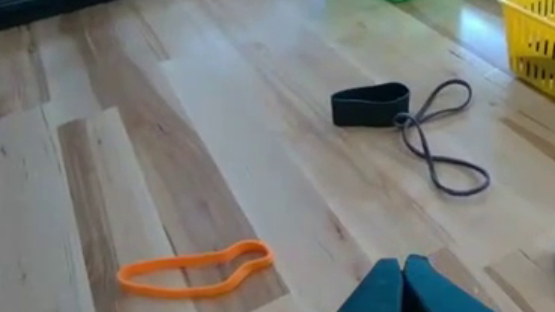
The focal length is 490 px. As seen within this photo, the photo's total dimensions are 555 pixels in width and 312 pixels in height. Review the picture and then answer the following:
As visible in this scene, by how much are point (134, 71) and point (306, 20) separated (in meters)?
0.160

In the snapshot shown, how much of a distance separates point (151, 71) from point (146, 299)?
237 mm

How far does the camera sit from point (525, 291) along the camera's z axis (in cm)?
21.4

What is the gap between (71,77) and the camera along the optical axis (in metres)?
0.452

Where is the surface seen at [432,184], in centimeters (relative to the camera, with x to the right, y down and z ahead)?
(9.2, 1.7, 27.9)

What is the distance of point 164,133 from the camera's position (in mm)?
364

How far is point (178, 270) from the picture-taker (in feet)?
0.867

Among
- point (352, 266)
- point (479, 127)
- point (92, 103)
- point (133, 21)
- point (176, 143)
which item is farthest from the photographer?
point (133, 21)

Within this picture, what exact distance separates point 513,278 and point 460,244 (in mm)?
32

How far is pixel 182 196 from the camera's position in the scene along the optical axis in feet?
1.014

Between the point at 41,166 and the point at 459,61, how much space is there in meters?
0.313

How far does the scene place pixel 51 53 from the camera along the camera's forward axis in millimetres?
495

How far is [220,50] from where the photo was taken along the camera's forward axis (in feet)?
1.480

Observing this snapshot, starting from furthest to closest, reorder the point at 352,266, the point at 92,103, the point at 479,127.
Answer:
the point at 92,103
the point at 479,127
the point at 352,266

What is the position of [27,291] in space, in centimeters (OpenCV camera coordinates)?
(-12.8, 7.1, 27.2)

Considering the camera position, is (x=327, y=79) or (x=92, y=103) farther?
(x=92, y=103)

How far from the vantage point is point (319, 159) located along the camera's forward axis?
0.315 m

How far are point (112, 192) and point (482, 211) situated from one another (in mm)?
225

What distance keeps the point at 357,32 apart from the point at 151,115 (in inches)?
7.47

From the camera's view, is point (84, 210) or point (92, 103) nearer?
point (84, 210)

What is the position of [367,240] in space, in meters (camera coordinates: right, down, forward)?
(0.049, 0.045, 0.256)

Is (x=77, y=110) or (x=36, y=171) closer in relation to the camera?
(x=36, y=171)

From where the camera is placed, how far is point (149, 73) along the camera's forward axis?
437 mm
